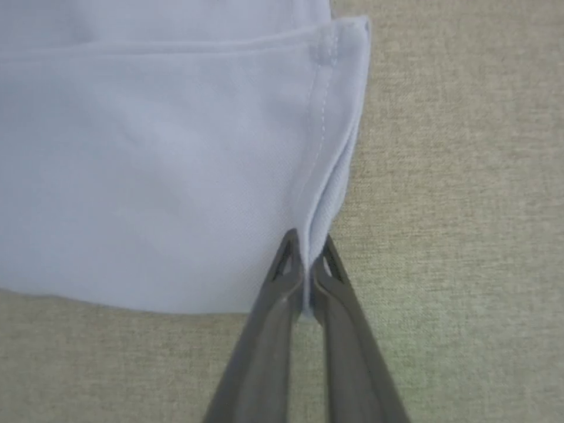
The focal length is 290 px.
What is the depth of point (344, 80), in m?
0.108
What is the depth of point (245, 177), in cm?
11.0
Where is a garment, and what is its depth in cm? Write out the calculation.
Location: (131, 154)
Opposite edges: (141, 33), (147, 309)
Size in the image = √((147 - 141)² + (309 - 33)²) = 276 px
Physical size ≈ 11.1 cm
Distance = focal length × physical size / size in the image = 290 × 11.1 / 276 = 11.7 cm
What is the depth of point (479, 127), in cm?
11.3
